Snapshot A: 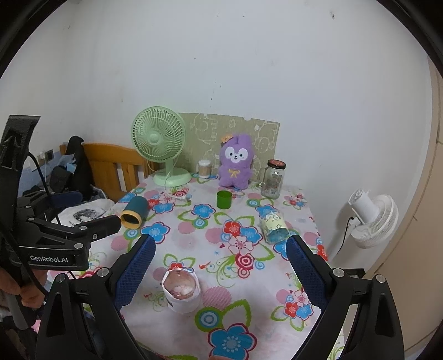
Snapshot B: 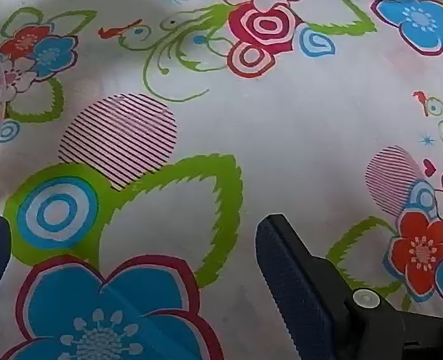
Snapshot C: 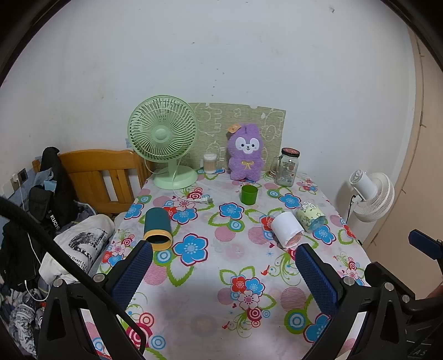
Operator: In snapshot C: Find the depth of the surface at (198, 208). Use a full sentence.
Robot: The image puts the surface at (198, 208) at a depth of 51 cm.
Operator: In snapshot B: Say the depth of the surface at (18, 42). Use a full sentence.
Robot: From the lens, the surface at (18, 42) is about 23 cm away.
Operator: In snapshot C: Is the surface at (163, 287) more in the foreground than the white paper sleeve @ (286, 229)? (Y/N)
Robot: Y
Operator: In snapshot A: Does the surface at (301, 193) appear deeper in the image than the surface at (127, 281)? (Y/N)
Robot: Y
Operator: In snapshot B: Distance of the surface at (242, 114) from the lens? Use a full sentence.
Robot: Looking through the camera, the surface at (242, 114) is about 20 cm away.
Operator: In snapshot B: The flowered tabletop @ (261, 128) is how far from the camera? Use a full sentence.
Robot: The distance between the lens and the flowered tabletop @ (261, 128) is 19 cm.
